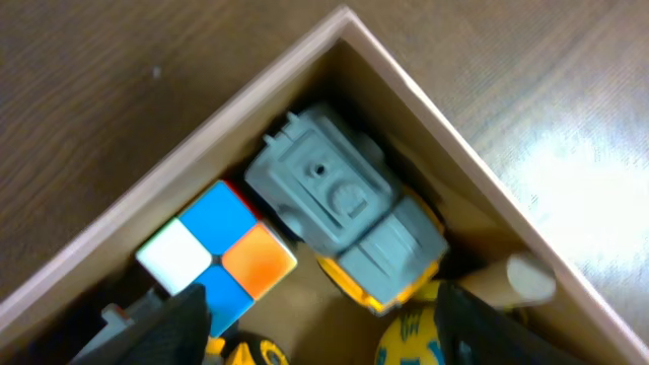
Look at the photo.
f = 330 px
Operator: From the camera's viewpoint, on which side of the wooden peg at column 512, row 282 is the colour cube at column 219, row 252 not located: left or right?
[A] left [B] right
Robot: B
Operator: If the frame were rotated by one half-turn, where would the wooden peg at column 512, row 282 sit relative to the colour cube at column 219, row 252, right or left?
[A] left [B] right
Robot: A
